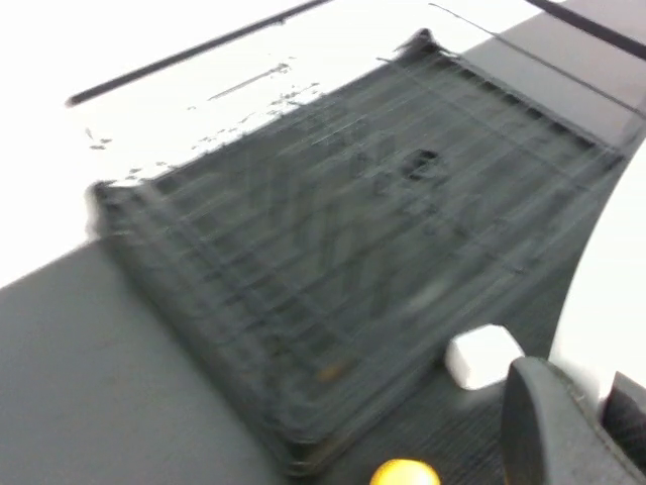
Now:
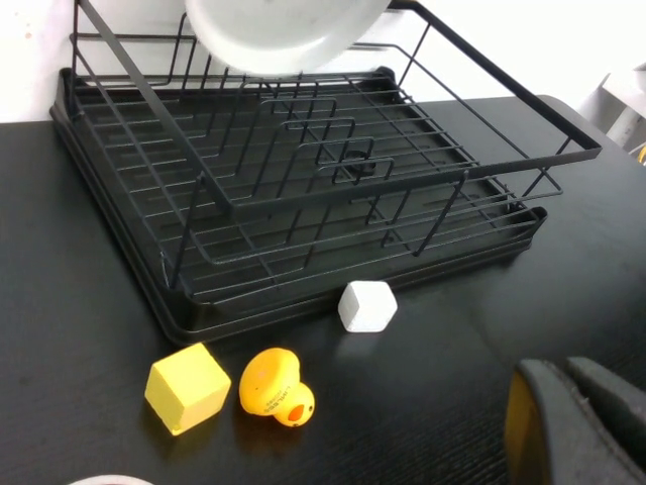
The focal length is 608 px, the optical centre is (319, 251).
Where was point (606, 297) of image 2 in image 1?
out of view
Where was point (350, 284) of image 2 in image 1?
[453, 341]
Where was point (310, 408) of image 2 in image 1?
out of view
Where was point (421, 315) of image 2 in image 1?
[540, 339]
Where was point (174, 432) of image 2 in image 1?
out of view
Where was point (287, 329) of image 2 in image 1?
[404, 414]
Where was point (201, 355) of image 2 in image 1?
out of view
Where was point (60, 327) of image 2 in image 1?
out of view
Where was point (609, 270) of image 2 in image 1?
out of view
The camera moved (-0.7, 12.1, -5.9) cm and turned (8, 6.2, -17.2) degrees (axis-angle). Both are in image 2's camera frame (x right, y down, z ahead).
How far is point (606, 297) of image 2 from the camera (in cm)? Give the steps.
In image 1: out of view, so can't triangulate
Depth by eye ≈ 66.4 cm
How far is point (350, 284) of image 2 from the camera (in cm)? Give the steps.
In image 1: (453, 341)
Lens distortion: small
With the camera's turn undone = (453, 341) rotated by (-8, -6.2, 17.2) degrees = (344, 454)
Shift in y = 454 − 284 = 170 px
Pixels from centre = 454 − 251 = 203 px
Depth = (focal length × move down − pixels from centre × move ahead) / shift = (608 × 12.1 − 203 × (-5.9)) / 170 = (7356.8 − (-1197.7)) / 170 = 8554.5 / 170 = 50.3 cm
